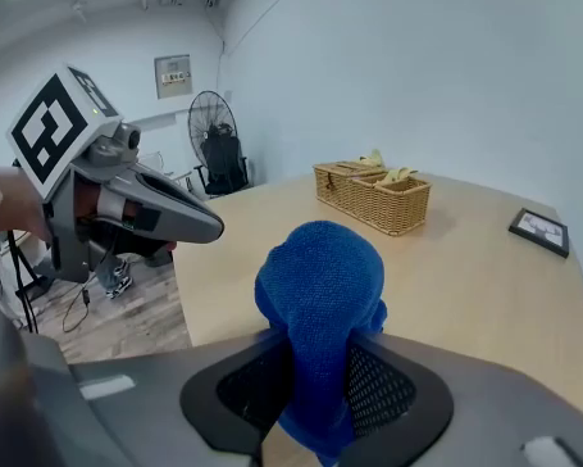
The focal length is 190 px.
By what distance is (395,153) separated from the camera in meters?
0.86

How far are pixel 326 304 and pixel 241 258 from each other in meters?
0.28

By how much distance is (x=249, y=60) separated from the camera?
5.352ft

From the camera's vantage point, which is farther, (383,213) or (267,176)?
(267,176)

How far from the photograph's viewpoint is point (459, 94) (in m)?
0.50

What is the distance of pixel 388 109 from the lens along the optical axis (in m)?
0.79

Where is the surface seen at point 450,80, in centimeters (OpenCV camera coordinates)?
(61.2, -63.3, 50.1)

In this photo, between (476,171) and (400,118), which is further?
(400,118)

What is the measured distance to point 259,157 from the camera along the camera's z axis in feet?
6.97

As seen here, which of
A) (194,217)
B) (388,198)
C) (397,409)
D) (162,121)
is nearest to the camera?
(397,409)

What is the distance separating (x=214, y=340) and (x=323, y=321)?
181 mm

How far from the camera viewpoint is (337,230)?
10.1cm

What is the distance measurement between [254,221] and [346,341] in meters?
0.43

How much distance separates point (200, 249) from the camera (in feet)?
1.31

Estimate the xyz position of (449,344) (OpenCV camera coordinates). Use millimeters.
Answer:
(160, 117, 145)

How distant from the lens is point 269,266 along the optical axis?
107 millimetres

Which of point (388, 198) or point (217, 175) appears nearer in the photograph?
point (388, 198)

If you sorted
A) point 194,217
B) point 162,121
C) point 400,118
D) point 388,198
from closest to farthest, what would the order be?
point 194,217 < point 388,198 < point 400,118 < point 162,121

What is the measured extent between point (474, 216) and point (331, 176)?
388mm

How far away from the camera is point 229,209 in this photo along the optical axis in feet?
1.93

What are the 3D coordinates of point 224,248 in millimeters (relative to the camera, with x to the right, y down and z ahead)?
(-136, 29, 391)

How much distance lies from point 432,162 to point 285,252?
0.95 meters

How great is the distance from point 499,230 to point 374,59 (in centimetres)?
97.4
